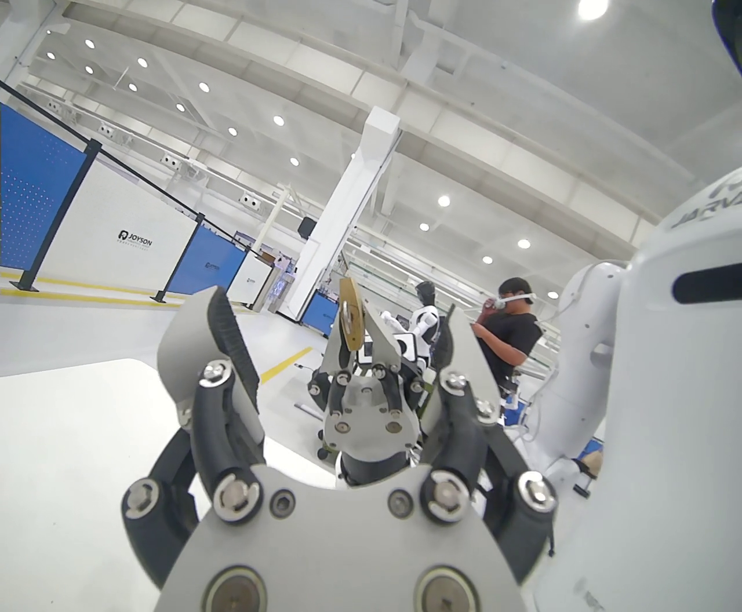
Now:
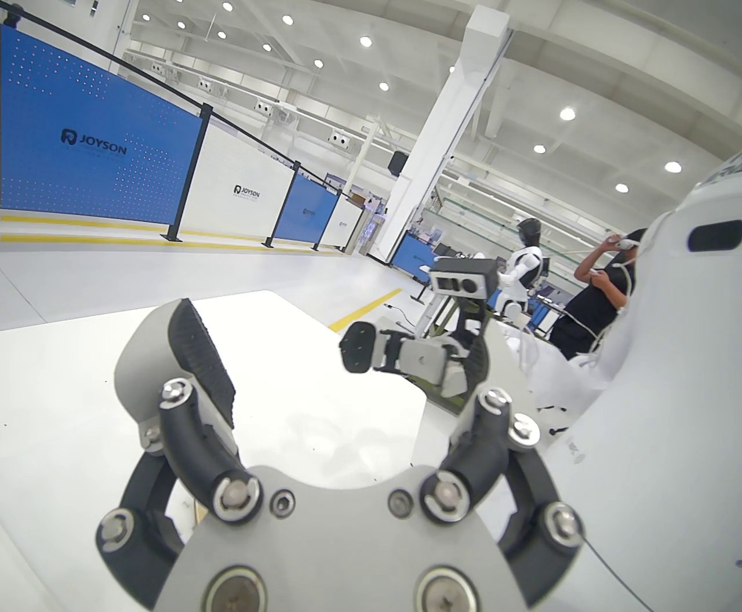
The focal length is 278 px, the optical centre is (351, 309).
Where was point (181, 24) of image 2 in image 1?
[89, 69]
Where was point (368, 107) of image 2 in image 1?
[279, 176]
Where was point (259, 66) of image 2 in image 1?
[170, 123]
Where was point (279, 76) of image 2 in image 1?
[191, 135]
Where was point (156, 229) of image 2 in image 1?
[5, 275]
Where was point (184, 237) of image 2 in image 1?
[43, 286]
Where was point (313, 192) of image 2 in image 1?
[218, 246]
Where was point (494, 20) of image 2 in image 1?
[388, 120]
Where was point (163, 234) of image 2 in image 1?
[14, 281]
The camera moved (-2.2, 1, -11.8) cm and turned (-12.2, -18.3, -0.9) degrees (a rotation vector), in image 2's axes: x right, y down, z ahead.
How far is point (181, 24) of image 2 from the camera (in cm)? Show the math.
Same point in image 1: (89, 69)
Lens distortion: too large to triangulate
Estimated depth ≈ 561.7 cm
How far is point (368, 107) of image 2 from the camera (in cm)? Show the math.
Same point in image 1: (279, 176)
Lens distortion: small
Without the rotation = (279, 176) rotated by (12.2, 18.3, 0.9) degrees = (369, 99)
Shift in y = 99 - 107 = -8 px, too small to triangulate
Estimated depth ≈ 576.4 cm
